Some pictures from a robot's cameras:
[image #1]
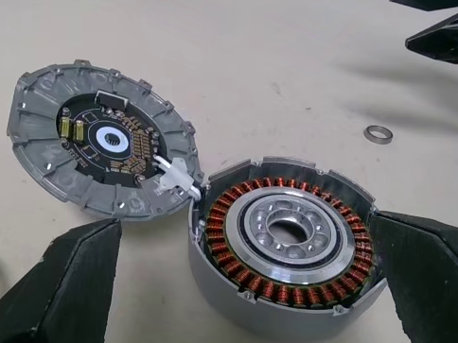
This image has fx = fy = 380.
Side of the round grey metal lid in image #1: left.
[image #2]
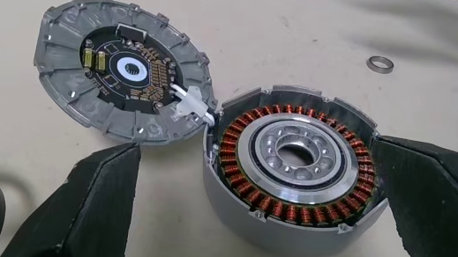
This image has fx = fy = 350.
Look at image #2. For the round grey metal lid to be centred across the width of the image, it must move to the right.
